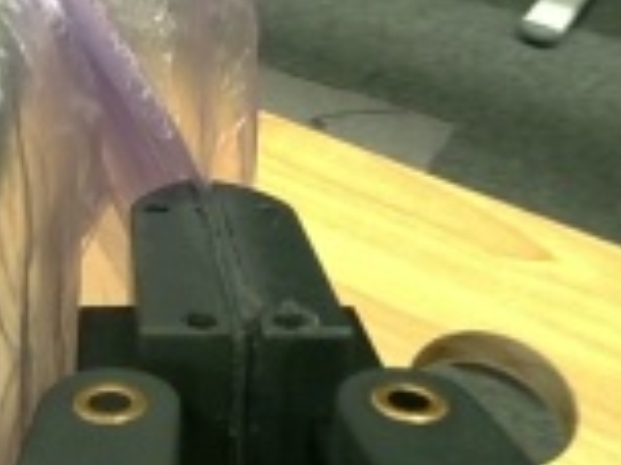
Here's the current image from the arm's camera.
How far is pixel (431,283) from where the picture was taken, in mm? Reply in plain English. The distance from the camera to pixel (431,283) is 321 mm.
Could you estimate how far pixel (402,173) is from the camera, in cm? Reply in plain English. The distance between the lens and pixel (402,173) is 35.8 cm.
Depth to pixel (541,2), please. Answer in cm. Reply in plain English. The distance from the camera to pixel (541,2) is 160.1 cm.
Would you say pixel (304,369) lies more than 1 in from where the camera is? yes
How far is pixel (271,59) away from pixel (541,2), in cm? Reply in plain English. Between pixel (271,59) and pixel (541,2), the distance is 47.3 cm.
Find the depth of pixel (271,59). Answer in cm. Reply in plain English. Pixel (271,59) has a depth from the camera of 149.9 cm.
